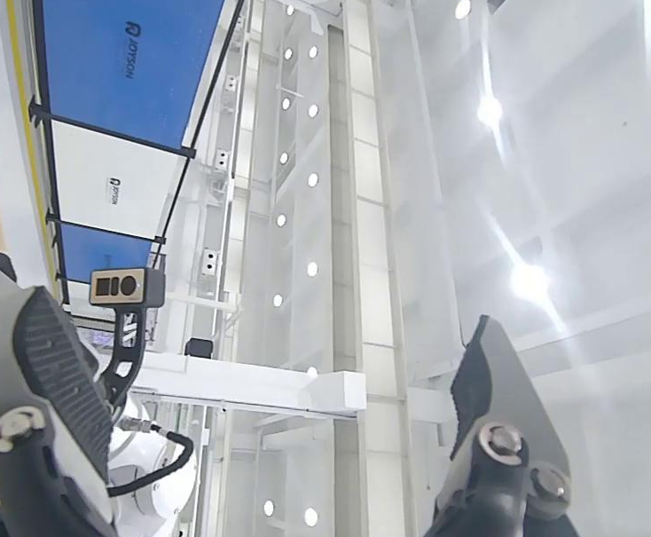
<question>the depth at pixel (456, 210)?
A: 9.3m
B: 5.4m
C: 1.9m
D: 3.2m</question>
<answer>A</answer>
<question>the depth at pixel (621, 46)?
A: 20.0m
B: 34.1m
C: 11.7m
D: 6.9m</question>
<answer>D</answer>
<question>the depth at pixel (593, 417)?
A: 6.4m
B: 10.4m</question>
<answer>A</answer>
<question>the depth at pixel (584, 161)?
A: 13.9m
B: 7.2m
C: 3.8m</question>
<answer>B</answer>
<question>the depth at pixel (621, 150)?
A: 3.2m
B: 6.8m
C: 0.7m
D: 1.5m</question>
<answer>B</answer>
